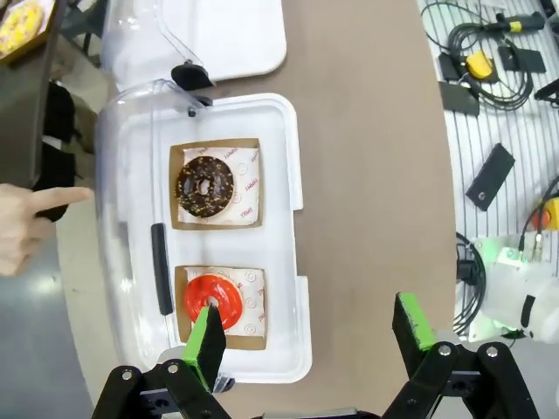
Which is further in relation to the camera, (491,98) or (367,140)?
(491,98)

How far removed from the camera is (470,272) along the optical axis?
1.836 feet

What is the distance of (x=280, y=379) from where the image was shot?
1.522 ft

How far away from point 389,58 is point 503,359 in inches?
19.90

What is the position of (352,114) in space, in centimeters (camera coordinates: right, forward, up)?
(11.7, 47.0, 15.4)

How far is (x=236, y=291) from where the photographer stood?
0.47 meters

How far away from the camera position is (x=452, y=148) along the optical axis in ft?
1.93

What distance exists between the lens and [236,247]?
485mm

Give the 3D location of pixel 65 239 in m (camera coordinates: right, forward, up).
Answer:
(-1.197, 1.504, -0.149)

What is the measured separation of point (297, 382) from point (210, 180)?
0.37 metres

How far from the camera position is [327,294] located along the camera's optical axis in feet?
1.57

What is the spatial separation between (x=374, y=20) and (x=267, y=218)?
1.281 ft

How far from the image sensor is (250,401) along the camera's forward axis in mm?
498

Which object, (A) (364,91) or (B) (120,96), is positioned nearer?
(B) (120,96)

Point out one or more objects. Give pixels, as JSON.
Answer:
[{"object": "red donut", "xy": [213, 301]}]

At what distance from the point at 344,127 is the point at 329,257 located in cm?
20.3

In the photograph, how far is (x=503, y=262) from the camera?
53.5 centimetres
